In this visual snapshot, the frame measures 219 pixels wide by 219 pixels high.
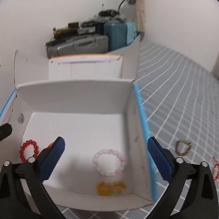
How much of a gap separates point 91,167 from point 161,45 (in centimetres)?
118.2

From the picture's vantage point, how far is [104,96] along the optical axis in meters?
0.256

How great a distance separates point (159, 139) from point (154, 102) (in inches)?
6.18

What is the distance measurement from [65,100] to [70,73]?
21.9cm

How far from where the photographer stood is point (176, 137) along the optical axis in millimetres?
265

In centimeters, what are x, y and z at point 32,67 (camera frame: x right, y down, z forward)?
(-28.4, -15.6, 27.9)

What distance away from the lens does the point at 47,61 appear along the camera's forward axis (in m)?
0.389

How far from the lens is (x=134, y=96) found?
0.211 metres

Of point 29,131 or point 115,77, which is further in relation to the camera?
point 115,77

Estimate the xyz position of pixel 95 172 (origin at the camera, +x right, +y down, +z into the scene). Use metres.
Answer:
(-0.032, 0.142, 0.204)

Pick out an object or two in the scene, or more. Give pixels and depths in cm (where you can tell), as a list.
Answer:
- pale pink bead bracelet [109,162]
- yellow bead bracelet [110,188]
- red cord bracelet [216,171]
- brown-green bracelet [183,147]
- red bead bracelet [29,150]
- white open box [74,94]: 24.9 cm

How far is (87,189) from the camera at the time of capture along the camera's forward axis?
176 millimetres

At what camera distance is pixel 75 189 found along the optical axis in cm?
17.3

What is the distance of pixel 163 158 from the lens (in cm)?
7.2

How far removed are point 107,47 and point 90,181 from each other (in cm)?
86.8

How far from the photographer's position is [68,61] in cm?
40.7

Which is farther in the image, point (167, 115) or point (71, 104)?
point (167, 115)
